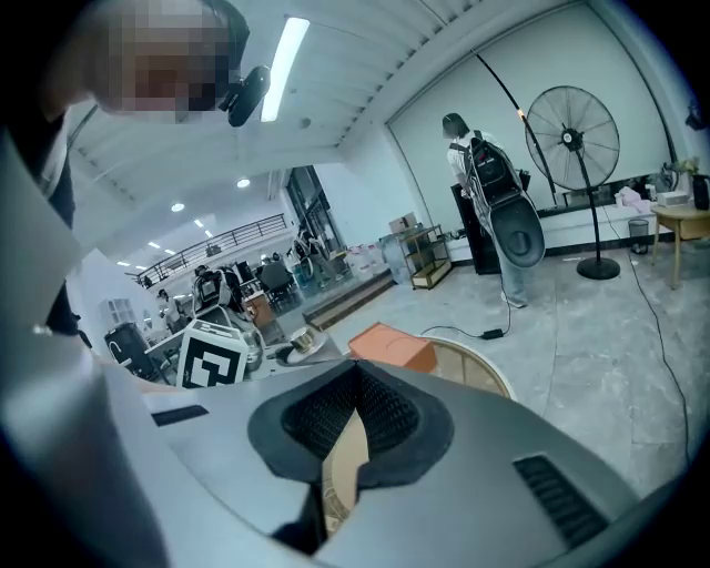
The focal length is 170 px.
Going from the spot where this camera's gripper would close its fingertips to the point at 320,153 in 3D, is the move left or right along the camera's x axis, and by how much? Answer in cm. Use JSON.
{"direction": "left", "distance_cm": 72.0}

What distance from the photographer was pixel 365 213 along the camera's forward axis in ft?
11.296

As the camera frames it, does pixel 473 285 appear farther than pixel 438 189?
No

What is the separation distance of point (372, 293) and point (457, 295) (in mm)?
1294

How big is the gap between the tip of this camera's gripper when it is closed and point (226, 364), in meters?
0.118

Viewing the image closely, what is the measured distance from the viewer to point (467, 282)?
1717 mm

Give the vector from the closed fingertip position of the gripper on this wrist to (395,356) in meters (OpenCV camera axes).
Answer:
(0.106, 0.140, 0.291)

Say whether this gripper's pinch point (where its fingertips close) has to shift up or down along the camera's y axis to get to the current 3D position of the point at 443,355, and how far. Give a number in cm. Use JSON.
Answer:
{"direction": "down", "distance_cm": 18.3}

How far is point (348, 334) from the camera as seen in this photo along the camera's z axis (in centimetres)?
180.2

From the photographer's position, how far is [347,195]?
363.4cm

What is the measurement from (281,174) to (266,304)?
19.021ft

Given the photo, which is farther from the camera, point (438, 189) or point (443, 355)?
point (438, 189)

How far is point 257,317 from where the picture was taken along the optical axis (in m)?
2.035

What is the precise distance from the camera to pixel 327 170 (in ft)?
12.288

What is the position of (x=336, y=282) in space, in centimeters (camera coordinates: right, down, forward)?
(-42.2, 4.6, 356.9)

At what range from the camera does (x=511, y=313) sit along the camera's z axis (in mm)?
950

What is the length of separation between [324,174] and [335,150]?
1.000 meters

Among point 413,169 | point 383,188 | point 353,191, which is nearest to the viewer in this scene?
point 413,169

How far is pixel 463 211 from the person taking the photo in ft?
5.308

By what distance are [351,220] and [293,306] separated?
7.987ft

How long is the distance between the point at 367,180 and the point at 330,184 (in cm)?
145.5

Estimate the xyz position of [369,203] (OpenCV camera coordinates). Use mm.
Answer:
(273, -1545, 3204)

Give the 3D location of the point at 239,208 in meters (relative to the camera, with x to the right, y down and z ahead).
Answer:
(-4.247, -2.616, 5.088)

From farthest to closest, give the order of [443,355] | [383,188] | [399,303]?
[383,188] → [399,303] → [443,355]

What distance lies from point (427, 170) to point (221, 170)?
3275 millimetres

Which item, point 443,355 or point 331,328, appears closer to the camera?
point 443,355

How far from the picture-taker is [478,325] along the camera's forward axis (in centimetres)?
104.3
